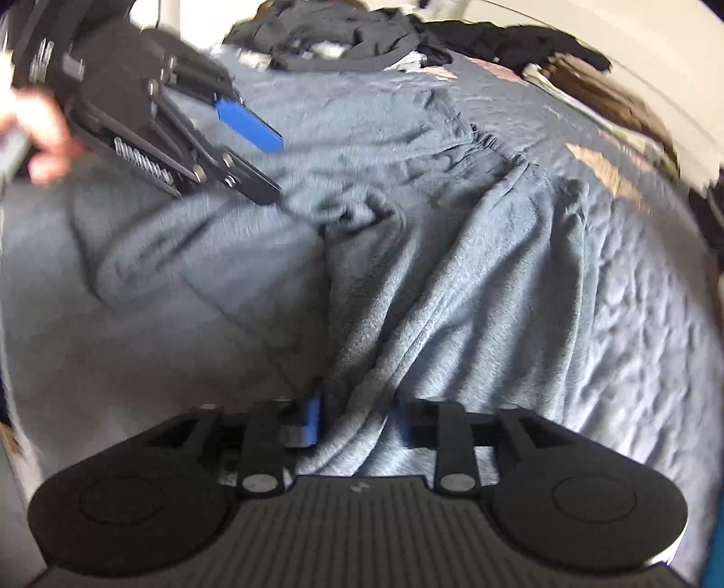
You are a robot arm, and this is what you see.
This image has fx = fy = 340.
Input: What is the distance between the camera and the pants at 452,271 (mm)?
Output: 215
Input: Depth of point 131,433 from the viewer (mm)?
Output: 138
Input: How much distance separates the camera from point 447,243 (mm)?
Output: 240
